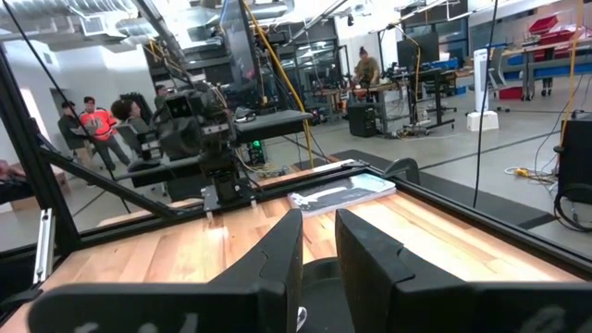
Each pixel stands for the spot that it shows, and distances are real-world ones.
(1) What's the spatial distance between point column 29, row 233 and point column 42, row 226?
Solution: Around 330.7 centimeters.
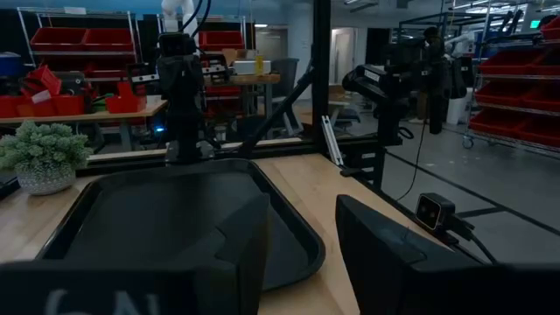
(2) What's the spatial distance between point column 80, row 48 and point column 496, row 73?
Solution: Around 454.2 centimeters.
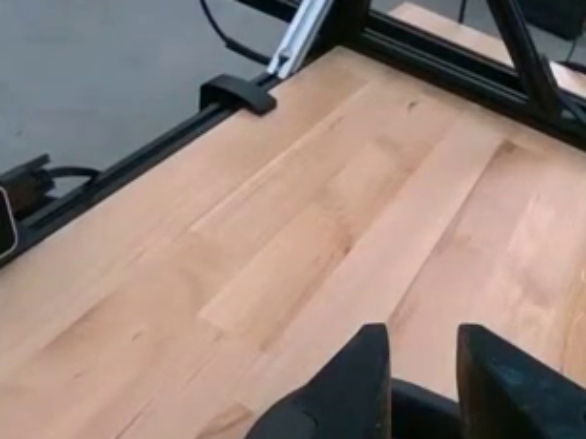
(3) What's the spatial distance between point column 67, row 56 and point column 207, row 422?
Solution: Around 204.1 centimeters.
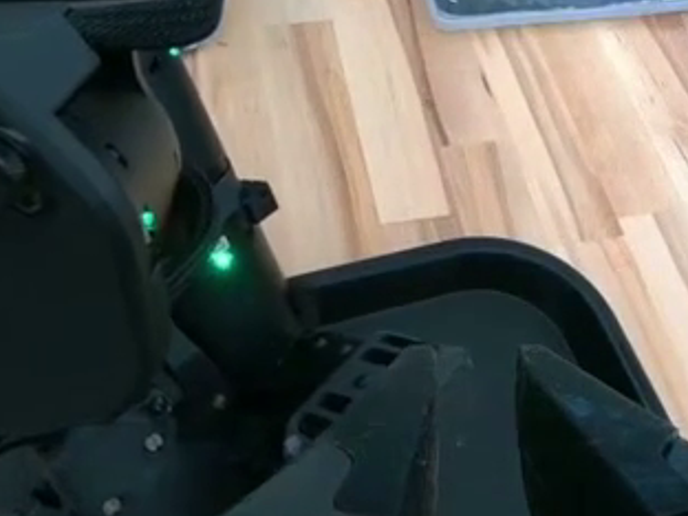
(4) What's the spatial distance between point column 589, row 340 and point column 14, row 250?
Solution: Around 29.1 centimeters.
